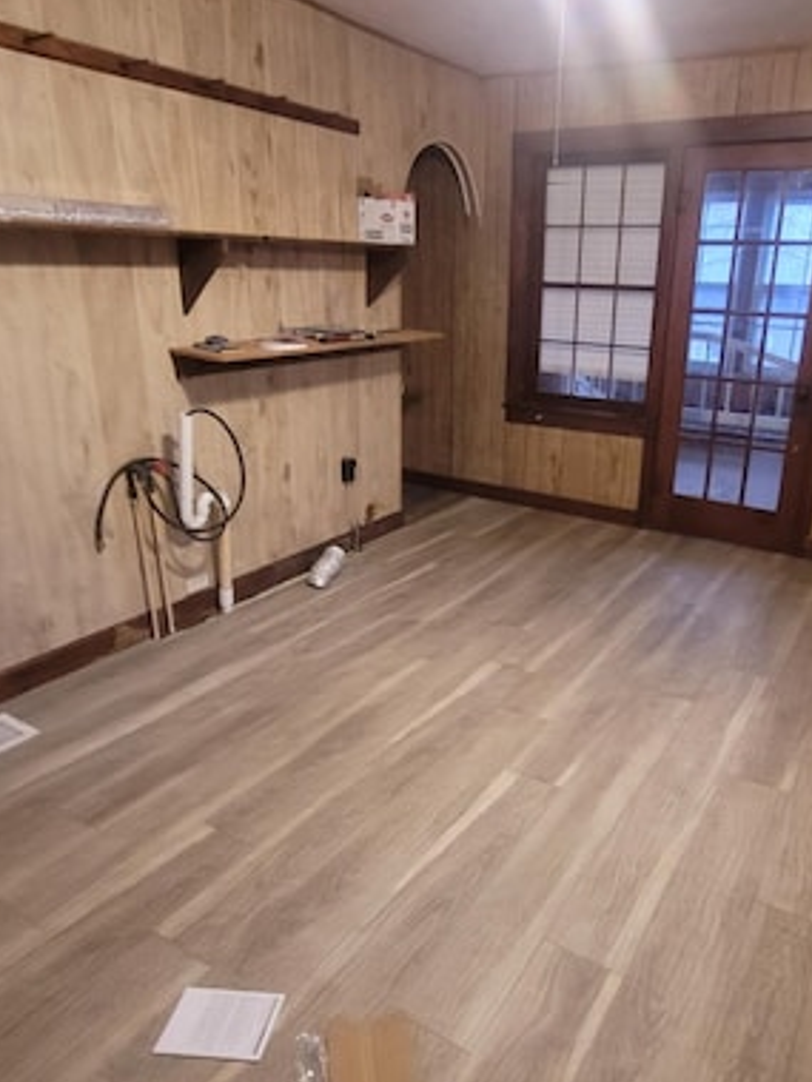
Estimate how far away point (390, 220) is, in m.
3.803
